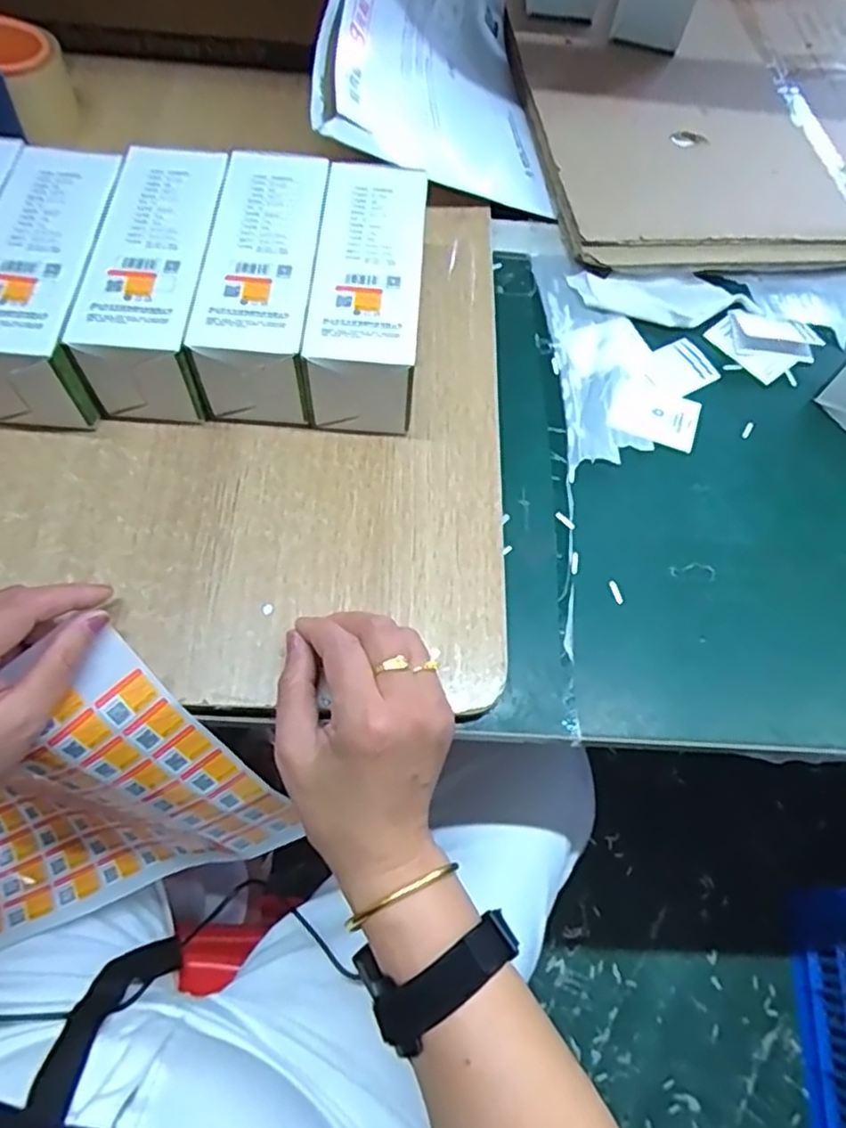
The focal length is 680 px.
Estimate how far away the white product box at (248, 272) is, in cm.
46.0
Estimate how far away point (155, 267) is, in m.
0.41
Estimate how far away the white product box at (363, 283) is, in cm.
46.7
